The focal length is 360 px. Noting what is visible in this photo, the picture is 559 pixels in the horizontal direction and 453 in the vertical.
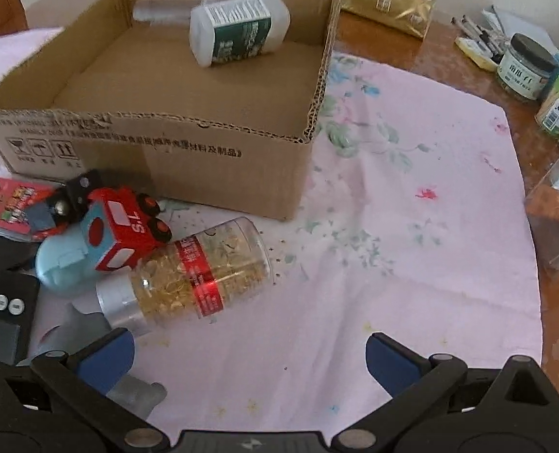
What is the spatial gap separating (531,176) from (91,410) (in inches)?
16.00

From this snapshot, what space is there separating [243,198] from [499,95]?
0.388m

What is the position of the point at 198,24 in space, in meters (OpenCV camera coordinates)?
(-0.070, -0.186, 0.287)

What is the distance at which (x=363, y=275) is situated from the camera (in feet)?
0.763

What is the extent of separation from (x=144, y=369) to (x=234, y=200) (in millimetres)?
120

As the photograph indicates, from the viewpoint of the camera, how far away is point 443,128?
326mm

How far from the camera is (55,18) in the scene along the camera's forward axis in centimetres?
43.0

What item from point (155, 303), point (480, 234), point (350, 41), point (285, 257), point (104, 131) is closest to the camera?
point (155, 303)

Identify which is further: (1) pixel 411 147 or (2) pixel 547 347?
(1) pixel 411 147

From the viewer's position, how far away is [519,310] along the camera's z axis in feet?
0.744

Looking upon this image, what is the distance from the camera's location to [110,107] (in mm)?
281

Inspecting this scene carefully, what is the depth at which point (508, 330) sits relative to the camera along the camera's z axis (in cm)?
21.8

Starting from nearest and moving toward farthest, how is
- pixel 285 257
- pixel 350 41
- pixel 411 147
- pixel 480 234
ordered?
pixel 285 257 → pixel 480 234 → pixel 411 147 → pixel 350 41

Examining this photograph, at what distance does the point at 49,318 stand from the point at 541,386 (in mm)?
251

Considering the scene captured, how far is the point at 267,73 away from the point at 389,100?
12.3cm

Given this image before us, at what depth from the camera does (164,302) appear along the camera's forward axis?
0.173 m

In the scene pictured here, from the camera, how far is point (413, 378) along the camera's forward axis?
9.5 cm

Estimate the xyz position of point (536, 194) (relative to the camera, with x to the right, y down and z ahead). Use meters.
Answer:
(0.244, -0.034, 0.277)

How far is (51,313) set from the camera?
7.71 inches

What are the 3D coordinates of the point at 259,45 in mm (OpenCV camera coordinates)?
(-16, -175, 316)

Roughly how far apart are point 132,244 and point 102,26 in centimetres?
29.3

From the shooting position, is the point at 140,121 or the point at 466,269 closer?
the point at 140,121
